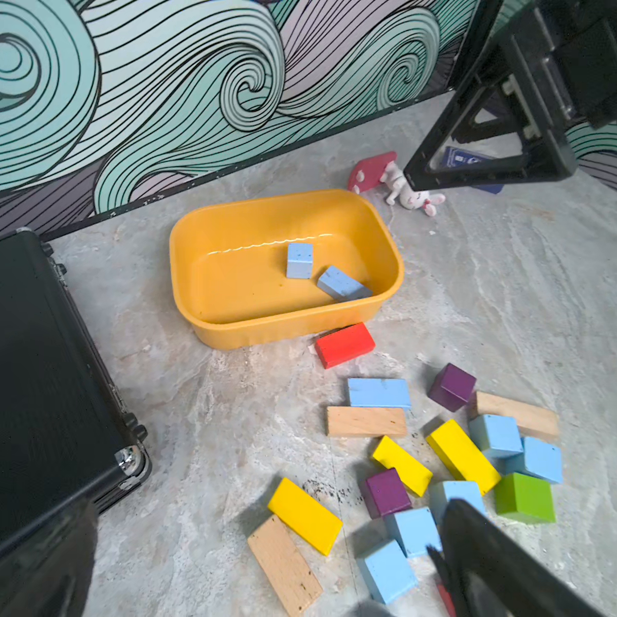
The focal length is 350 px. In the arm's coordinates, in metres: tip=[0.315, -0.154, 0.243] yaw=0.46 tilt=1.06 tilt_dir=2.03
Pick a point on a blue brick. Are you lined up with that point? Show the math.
Blue brick: at (389, 577)
Spot straight below the gripper: (267, 545)
Error right in the picture ~ 0.092 m
Error up in the picture ~ -0.020 m
Picture right, in the arm's axes = (cos(yaw), sin(yaw)) = (cos(0.46), sin(0.46)) = (0.896, 0.444)
Picture up, in the arm's axes = (-sin(yaw), cos(yaw)) = (-0.444, 0.896)
Move = error right * picture right + error up * picture up = 0.092 * (0.896, 0.444) + (-0.020) * (-0.444, 0.896) = (0.091, 0.023) m
New position = tip + move = (0.315, -0.154) + (0.091, 0.023) = (0.406, -0.131) m
Distance to move = sqrt(0.091**2 + 0.023**2) = 0.094 m
Lined up (within 0.02 m)? 0.094 >= 0.02, so no
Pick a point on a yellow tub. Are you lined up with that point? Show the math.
Yellow tub: at (238, 301)
Spot straight below the gripper: (267, 545)
Error right in the picture ~ -0.034 m
Error up in the picture ~ 0.236 m
Picture right, in the arm's axes = (cos(yaw), sin(yaw)) = (cos(0.46), sin(0.46)) = (0.896, 0.444)
Picture up, in the arm's axes = (-sin(yaw), cos(yaw)) = (-0.444, 0.896)
Move = error right * picture right + error up * picture up = -0.034 * (0.896, 0.444) + 0.236 * (-0.444, 0.896) = (-0.135, 0.196) m
New position = tip + move = (0.315, -0.154) + (-0.135, 0.196) = (0.180, 0.042) m
Distance to move = sqrt((-0.135)**2 + 0.196**2) = 0.238 m
Lined up (within 0.02 m)? 0.238 >= 0.02, so no
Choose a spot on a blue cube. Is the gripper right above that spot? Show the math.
Blue cube: at (495, 435)
Spot straight below the gripper: (267, 545)
Error right in the picture ~ 0.209 m
Error up in the picture ~ 0.077 m
Picture right, in the arm's axes = (cos(yaw), sin(yaw)) = (cos(0.46), sin(0.46)) = (0.896, 0.444)
Picture up, in the arm's axes = (-sin(yaw), cos(yaw)) = (-0.444, 0.896)
Move = error right * picture right + error up * picture up = 0.209 * (0.896, 0.444) + 0.077 * (-0.444, 0.896) = (0.153, 0.162) m
New position = tip + move = (0.315, -0.154) + (0.153, 0.162) = (0.468, 0.008) m
Distance to move = sqrt(0.153**2 + 0.162**2) = 0.223 m
Lined up (within 0.02 m)? 0.223 >= 0.02, so no
